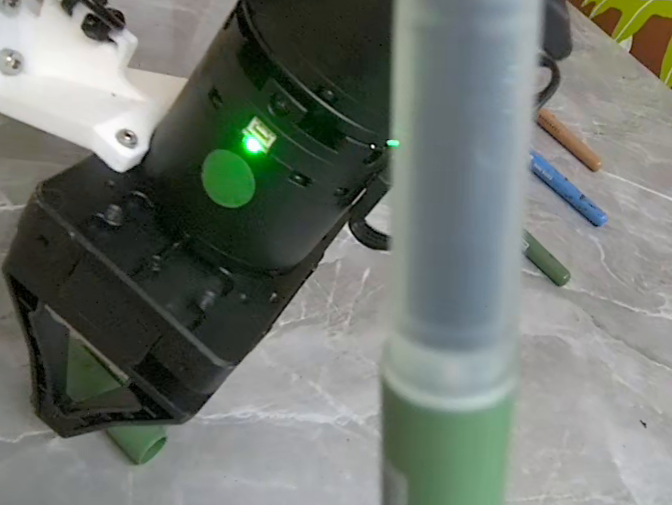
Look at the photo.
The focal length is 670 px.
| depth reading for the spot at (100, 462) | 0.259 metres |
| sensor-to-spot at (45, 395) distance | 0.241 metres |
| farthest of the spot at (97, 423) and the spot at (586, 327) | the spot at (586, 327) |
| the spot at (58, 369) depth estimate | 0.233 metres |
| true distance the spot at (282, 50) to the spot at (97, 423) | 0.137 metres |
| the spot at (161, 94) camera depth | 0.216 metres |
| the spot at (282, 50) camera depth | 0.159 metres |
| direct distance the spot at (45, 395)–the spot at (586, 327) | 0.282 metres |
